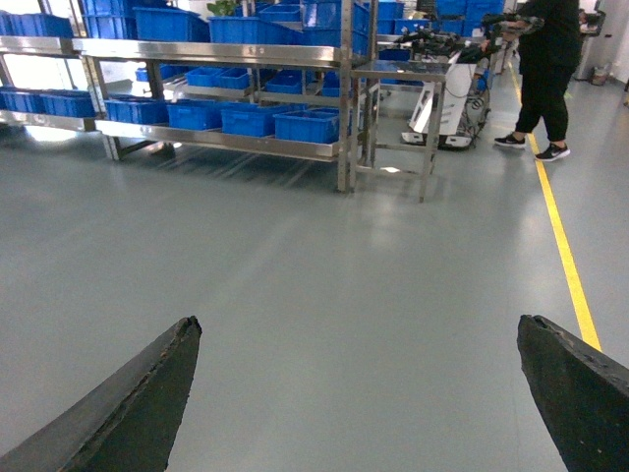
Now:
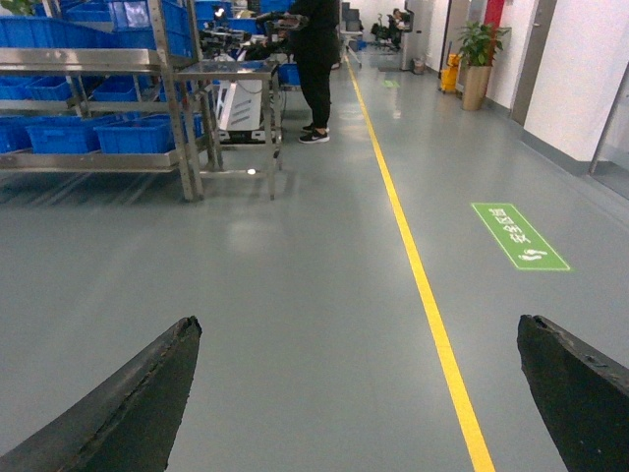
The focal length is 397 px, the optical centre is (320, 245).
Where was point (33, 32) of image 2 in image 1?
[244, 30]
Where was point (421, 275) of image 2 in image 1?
[582, 309]
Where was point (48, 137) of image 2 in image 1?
[236, 120]
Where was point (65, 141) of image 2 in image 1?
[247, 124]
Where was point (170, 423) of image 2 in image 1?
on the gripper
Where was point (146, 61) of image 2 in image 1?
[330, 58]
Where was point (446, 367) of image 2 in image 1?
hidden
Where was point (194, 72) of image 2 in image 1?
[369, 70]
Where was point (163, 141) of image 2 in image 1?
[329, 132]
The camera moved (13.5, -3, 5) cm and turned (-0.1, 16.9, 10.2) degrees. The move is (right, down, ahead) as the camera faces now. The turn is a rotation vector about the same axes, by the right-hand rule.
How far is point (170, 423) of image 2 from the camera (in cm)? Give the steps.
Same point in image 1: it moves with the camera, so can't triangulate
Depth by eye ~ 8.6 cm
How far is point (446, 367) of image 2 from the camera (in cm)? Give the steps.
Same point in image 1: hidden, so can't triangulate
Depth by eye ~ 135.6 cm
